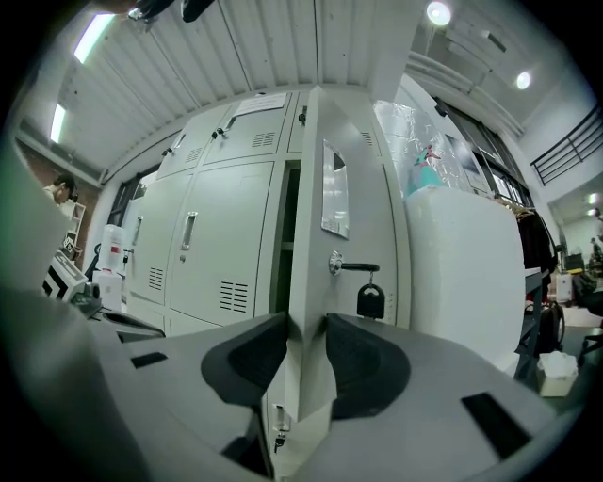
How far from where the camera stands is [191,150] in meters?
0.427

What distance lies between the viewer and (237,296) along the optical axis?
28.6 centimetres

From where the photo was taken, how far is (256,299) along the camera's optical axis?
28.1cm

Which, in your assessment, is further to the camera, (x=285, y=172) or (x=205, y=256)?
(x=285, y=172)

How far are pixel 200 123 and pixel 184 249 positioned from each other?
0.639 m

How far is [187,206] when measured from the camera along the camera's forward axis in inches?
13.98

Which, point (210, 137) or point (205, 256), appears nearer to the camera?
point (205, 256)

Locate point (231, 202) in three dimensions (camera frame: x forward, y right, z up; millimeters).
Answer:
(341, -188, 100)

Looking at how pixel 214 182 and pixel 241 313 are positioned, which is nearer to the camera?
pixel 241 313

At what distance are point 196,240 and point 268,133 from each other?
40.0 cm

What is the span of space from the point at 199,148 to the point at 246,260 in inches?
19.93

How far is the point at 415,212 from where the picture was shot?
0.945 ft

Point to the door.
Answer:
[349, 217]

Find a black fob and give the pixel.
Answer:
[368,299]

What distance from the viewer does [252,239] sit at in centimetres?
31.3

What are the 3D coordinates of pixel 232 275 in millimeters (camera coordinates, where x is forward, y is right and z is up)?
(297, -161, -78)

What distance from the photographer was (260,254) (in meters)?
0.303

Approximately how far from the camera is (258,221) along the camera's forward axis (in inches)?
12.67

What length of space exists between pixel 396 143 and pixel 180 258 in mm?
855
